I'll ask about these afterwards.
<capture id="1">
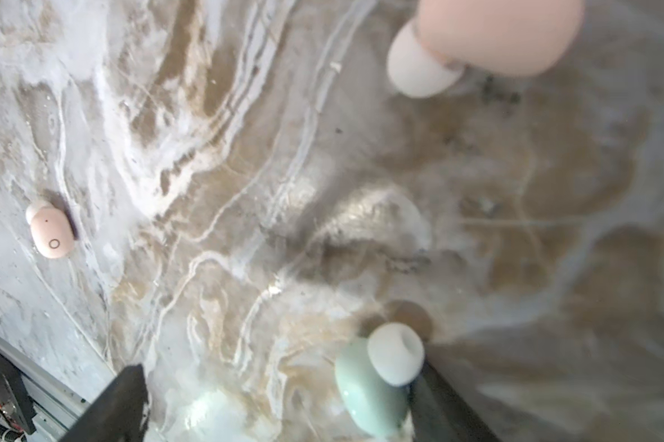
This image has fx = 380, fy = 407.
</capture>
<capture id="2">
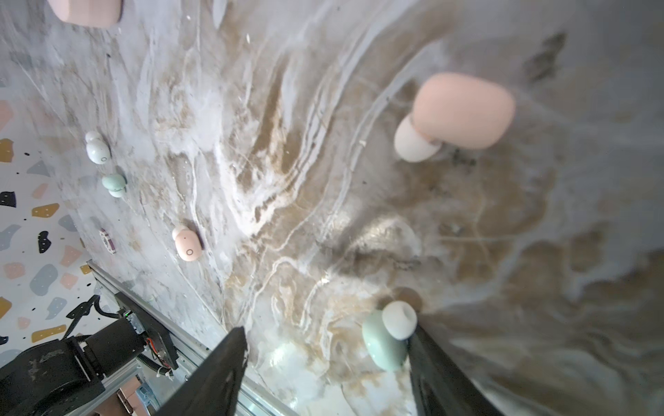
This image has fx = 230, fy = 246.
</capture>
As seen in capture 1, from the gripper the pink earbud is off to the right.
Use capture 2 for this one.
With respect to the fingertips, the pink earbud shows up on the right side of the frame.
